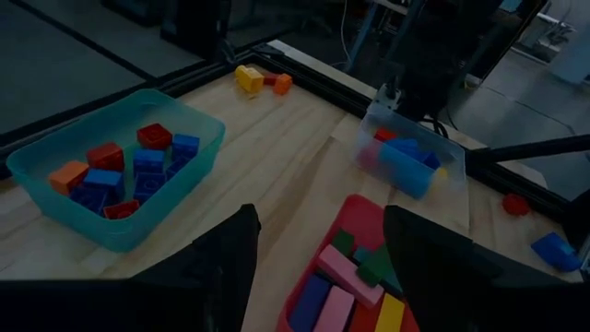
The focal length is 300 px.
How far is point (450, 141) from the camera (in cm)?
54.4
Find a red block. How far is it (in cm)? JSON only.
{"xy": [154, 137], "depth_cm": 38.4}
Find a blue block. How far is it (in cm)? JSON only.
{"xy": [304, 316], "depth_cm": 28.3}
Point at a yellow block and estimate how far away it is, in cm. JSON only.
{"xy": [392, 308], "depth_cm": 31.9}
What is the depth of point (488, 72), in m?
3.38
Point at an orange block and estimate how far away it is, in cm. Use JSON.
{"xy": [66, 178], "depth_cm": 29.6}
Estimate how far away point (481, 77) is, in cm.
337.1
